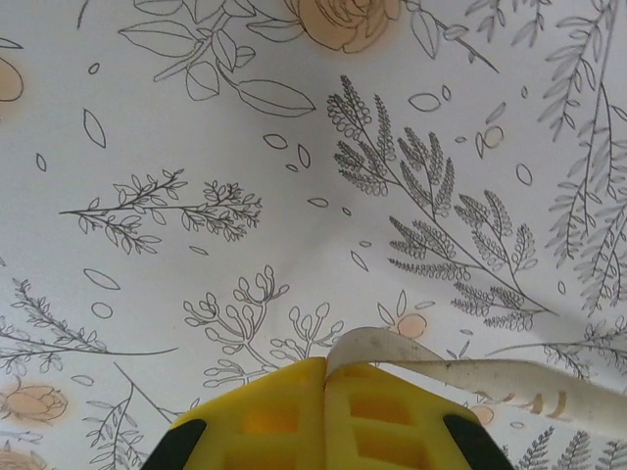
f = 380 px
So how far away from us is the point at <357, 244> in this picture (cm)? about 12.0 centimetres
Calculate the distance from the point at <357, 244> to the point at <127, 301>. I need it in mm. about 75 millimetres
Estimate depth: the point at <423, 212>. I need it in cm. about 11.8 centimetres
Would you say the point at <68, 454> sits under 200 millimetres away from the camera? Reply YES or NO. YES
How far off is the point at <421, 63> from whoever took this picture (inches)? about 4.0 inches
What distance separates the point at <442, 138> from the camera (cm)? about 10.9 centimetres
